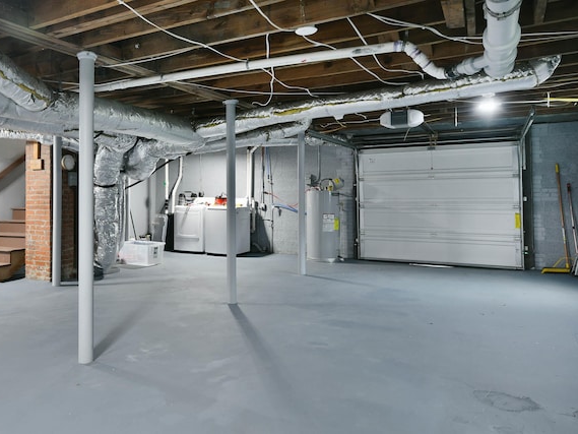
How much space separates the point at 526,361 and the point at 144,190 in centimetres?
770

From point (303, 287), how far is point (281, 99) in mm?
2202

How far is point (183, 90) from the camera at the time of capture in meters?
4.23

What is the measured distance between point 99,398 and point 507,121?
256 inches

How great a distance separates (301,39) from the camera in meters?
3.04

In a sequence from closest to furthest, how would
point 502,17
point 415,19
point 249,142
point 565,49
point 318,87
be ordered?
point 502,17 < point 415,19 < point 565,49 < point 318,87 < point 249,142

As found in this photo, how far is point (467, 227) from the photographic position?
6.70 metres

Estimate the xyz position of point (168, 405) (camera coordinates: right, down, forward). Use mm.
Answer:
(-625, 971, 2170)

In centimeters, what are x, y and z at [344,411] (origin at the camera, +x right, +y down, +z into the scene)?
(28, 97, 213)

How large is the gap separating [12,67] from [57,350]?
1916mm

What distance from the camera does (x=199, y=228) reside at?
26.7 feet

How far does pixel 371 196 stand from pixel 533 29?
451 cm

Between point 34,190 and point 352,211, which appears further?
point 352,211

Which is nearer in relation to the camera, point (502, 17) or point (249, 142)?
point (502, 17)

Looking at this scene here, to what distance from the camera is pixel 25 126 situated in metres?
4.04

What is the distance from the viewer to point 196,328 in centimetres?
344

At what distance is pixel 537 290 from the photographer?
4.98 meters

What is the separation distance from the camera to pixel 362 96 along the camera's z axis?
13.0 ft

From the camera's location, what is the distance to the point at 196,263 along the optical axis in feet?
22.8

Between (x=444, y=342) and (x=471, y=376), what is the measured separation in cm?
62

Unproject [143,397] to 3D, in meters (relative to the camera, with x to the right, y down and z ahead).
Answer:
(-0.78, 0.97, 2.25)

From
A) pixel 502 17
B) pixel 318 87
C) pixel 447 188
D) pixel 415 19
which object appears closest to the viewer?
pixel 502 17

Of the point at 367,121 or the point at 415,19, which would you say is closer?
the point at 415,19
